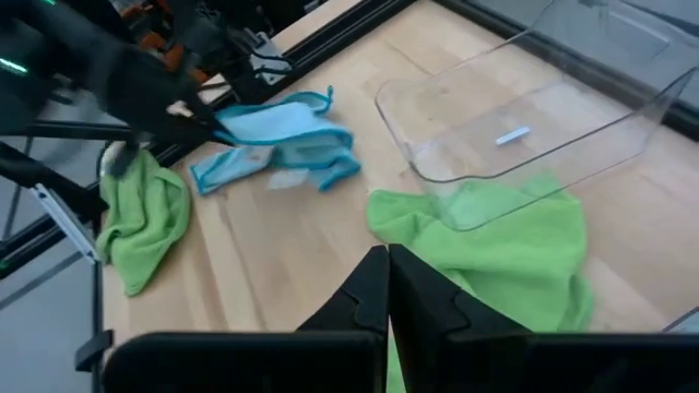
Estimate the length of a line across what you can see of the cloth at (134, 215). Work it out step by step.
Physical size ≈ 17.6 cm
Endpoints: (103, 259), (169, 169)
Size in the image = sqrt((169 - 103)^2 + (259 - 169)^2) = 112 px
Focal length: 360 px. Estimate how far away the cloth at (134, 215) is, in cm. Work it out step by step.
Distance = focal length * physical size / size in the image = 360 * 17.6 / 112 = 56.6 cm
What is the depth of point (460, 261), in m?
0.340
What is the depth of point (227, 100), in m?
0.665
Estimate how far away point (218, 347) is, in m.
0.035
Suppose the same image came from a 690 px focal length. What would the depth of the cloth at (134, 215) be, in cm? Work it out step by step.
Distance = focal length * physical size / size in the image = 690 * 17.6 / 112 = 108.4 cm
